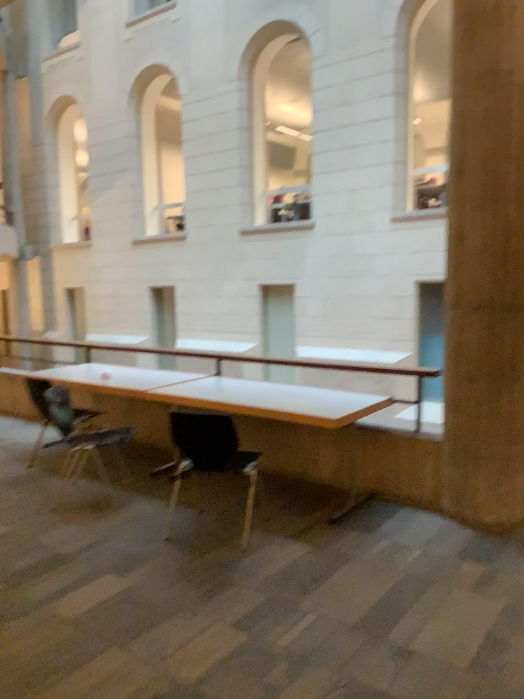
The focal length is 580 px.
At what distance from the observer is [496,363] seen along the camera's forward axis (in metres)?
3.46

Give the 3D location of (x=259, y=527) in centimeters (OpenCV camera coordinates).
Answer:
(-2, 115, 371)

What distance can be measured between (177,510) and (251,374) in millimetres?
1406

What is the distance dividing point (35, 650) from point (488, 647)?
6.33 feet

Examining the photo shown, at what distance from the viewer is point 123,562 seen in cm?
326

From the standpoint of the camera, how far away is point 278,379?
4797mm

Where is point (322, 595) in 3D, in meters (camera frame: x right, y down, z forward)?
(0.29, 1.23, 2.87)

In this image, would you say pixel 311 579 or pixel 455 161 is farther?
pixel 455 161

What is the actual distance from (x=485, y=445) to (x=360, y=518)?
943mm

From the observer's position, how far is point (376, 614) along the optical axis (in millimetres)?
2703

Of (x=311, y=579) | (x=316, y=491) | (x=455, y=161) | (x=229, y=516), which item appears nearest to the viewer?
(x=311, y=579)

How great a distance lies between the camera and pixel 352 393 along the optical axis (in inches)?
166

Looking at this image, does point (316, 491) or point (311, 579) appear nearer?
point (311, 579)

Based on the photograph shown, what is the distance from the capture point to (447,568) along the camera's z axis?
10.3 feet

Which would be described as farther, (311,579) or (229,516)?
(229,516)

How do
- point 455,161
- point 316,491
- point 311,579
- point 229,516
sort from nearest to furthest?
point 311,579 < point 455,161 < point 229,516 < point 316,491

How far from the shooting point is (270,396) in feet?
13.6

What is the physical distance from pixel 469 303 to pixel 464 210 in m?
0.56

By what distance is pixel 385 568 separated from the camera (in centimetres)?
314

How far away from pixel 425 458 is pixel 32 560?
2.53 m

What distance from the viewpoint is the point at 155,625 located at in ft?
8.68

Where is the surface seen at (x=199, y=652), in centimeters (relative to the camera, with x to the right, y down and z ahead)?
(-27, 129, 244)

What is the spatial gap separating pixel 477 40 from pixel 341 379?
2.61m
